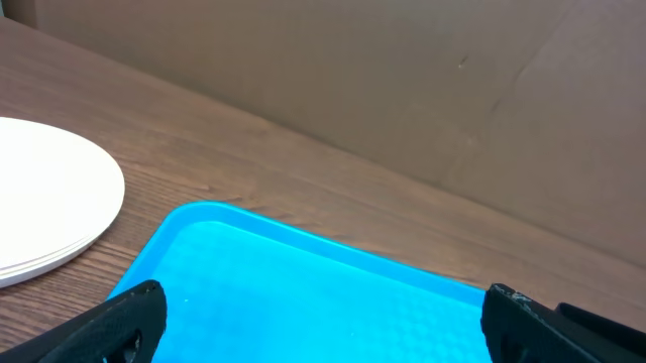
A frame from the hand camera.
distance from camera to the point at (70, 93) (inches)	16.7
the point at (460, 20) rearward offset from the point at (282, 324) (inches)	8.9
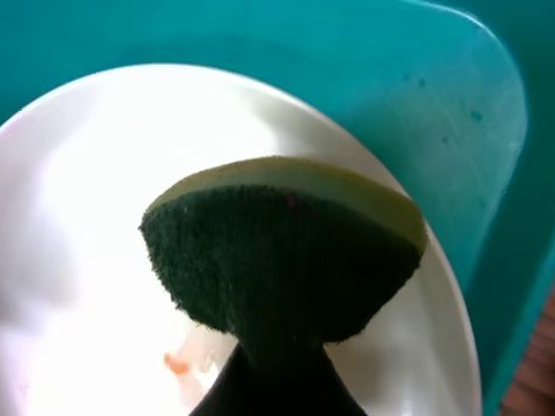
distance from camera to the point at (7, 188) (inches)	5.3
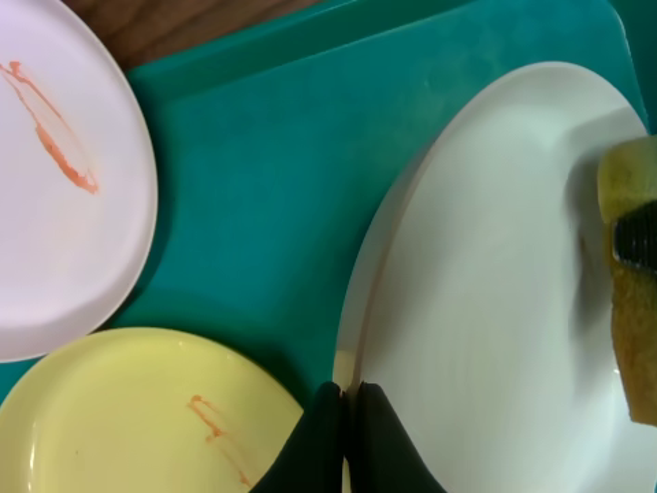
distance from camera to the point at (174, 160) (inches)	9.1
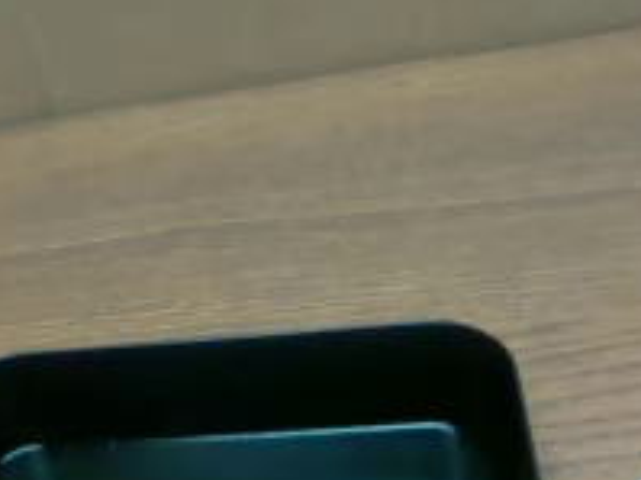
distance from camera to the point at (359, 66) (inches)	24.5
